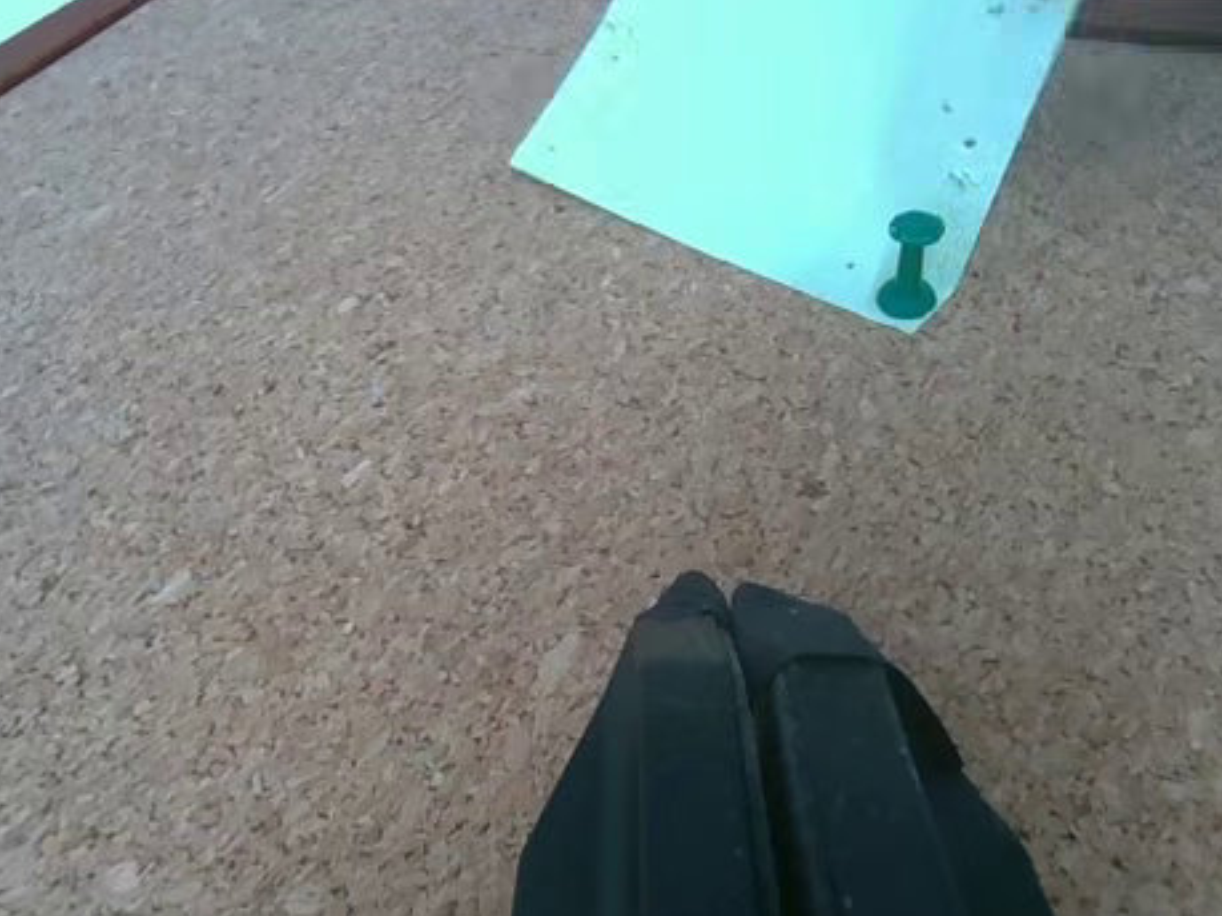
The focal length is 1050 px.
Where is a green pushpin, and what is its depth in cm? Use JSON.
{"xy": [909, 296], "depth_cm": 13.4}
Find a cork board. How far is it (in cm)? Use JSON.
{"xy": [256, 451], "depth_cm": 13.3}
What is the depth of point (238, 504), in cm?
12.8
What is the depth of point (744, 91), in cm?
15.8
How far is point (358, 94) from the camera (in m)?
0.19
